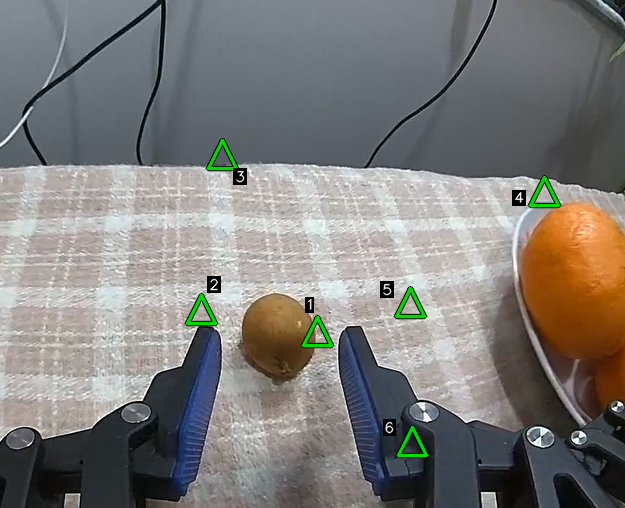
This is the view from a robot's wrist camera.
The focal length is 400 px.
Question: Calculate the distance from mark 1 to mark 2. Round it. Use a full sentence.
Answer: The distance from mark 1 to mark 2 is 5 centimetres.

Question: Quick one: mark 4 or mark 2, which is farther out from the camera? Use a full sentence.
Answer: Of mark 2 and mark 4, the more distant from the viewpoint is mark 4.

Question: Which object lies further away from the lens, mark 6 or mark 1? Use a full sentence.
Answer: Checking mark 6 against mark 1, the farther from the camera turns out to be mark 1.

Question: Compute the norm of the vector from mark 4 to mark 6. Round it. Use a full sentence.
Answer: As the crow flies, mark 4 to mark 6 is 32 centimetres.

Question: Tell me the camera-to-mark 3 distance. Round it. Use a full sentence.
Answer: The range from the camera to mark 3 is 40 centimetres.

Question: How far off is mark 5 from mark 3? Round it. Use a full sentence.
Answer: The actual distance between mark 3 and mark 5 is close to 28 centimetres.

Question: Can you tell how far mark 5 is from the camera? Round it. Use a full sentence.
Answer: Mark 5 sits 19 centimetres from the camera.

